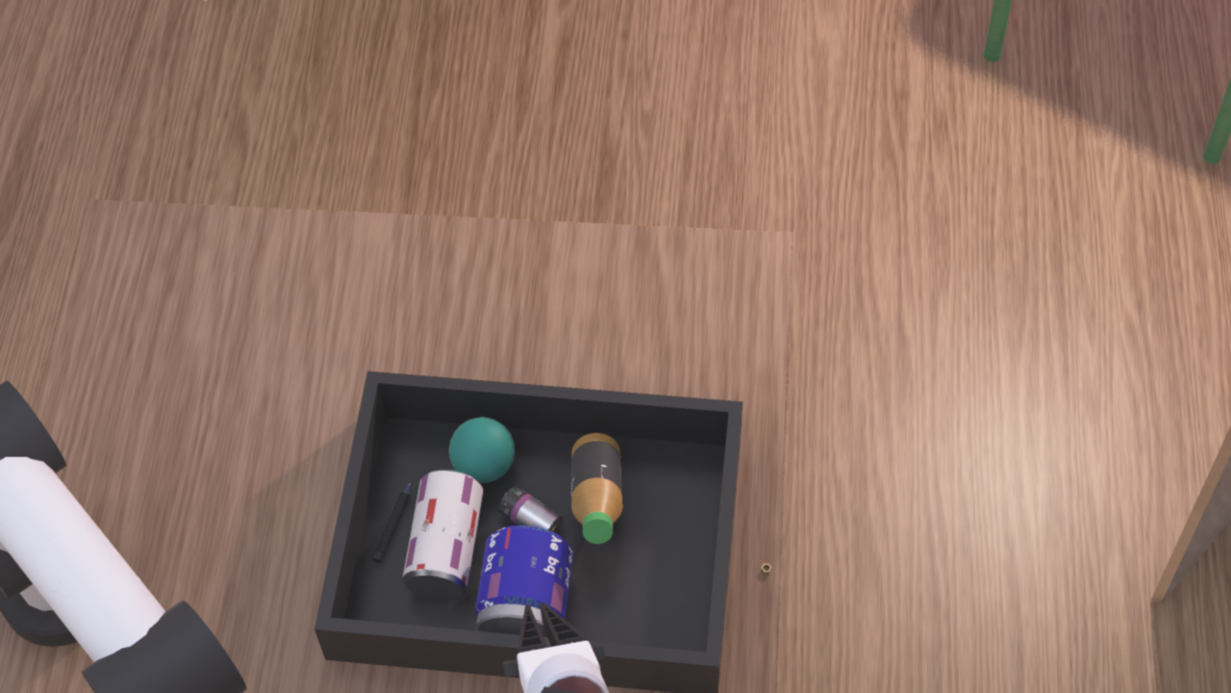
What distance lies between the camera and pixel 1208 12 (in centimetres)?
328.5

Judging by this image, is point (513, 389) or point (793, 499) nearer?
point (513, 389)

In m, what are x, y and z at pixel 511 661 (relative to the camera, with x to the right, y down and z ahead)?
(-0.089, 0.268, 1.732)

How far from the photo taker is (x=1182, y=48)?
3.247 meters

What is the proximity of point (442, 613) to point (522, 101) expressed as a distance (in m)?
1.315

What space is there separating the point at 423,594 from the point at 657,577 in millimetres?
241

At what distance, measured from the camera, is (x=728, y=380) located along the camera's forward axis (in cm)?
223.1

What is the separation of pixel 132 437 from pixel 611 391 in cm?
52.9

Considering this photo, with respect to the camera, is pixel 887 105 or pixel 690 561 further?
pixel 887 105

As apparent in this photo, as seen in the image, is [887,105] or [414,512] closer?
[414,512]

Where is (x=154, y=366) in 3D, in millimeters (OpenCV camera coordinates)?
(-513, 22, 2260)

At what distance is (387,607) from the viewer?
2.092 meters

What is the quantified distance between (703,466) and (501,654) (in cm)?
31.8

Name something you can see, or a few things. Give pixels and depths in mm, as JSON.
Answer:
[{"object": "bottle", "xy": [596, 485], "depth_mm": 2057}, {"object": "jar", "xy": [522, 577], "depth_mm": 2007}]

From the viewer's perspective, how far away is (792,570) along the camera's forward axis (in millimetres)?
2772

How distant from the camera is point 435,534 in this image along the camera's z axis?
81.16 inches

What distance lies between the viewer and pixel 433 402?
217.5 cm

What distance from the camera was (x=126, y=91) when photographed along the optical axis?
3.254 meters
